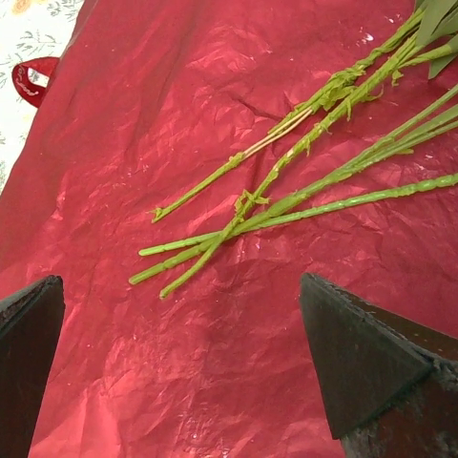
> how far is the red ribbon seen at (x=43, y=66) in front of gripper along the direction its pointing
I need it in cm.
Estimated 33.0 cm.
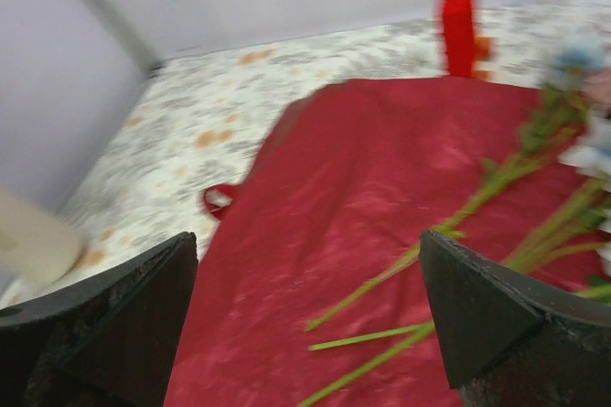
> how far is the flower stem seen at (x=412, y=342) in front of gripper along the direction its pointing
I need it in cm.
Estimated 3.8 cm.
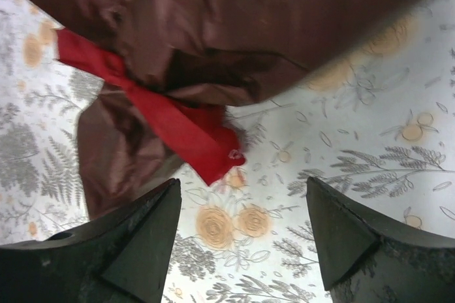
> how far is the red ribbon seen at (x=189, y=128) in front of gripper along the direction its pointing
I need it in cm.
Estimated 5.6 cm.
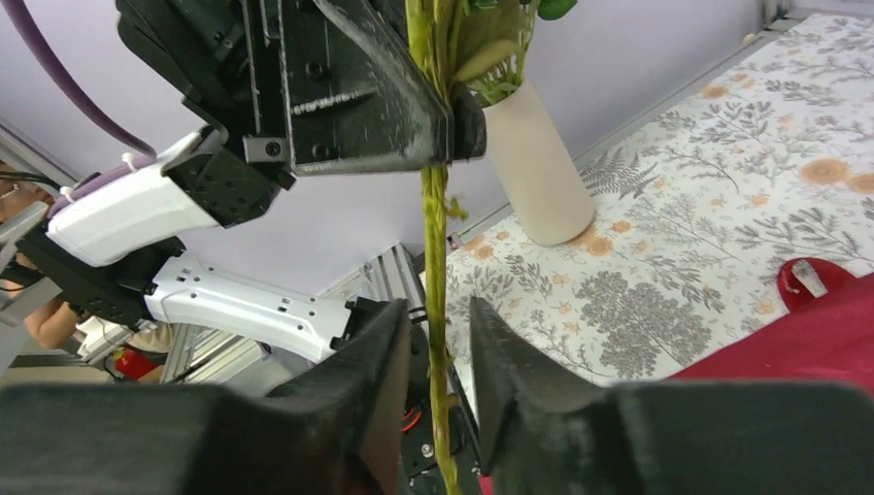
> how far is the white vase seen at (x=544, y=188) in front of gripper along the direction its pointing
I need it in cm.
Estimated 32.5 cm.
